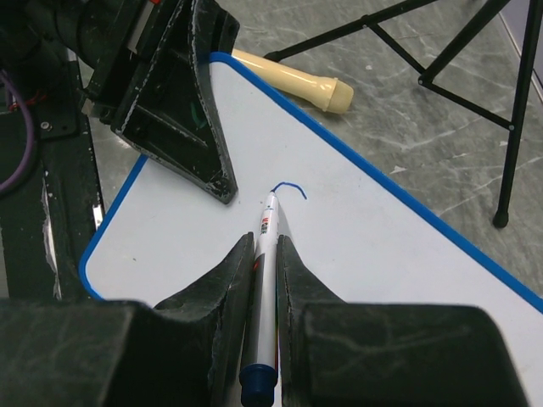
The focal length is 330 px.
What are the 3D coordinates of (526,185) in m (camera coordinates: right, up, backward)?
(0.398, 0.026, -0.527)

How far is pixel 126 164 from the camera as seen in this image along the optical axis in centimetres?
45.2

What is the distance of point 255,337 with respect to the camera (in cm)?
9.3

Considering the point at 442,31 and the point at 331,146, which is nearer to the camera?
the point at 331,146

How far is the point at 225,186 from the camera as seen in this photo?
0.208m

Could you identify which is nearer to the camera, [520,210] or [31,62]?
[31,62]

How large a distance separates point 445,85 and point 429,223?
0.470m

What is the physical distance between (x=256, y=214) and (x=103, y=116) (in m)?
0.111

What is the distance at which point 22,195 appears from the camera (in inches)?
16.55

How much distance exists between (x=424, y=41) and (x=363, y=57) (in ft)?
0.399

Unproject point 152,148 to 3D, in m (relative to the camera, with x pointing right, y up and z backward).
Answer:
(-0.081, 0.034, -0.214)

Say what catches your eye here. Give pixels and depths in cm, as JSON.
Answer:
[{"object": "marker", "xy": [268, 222], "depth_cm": 16.1}]

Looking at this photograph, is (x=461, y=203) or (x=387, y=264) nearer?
(x=387, y=264)

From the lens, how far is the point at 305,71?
0.523 metres

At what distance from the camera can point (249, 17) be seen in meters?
0.536

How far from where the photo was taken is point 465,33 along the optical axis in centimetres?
42.3

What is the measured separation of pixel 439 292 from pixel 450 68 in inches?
20.13

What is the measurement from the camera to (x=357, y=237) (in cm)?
19.6
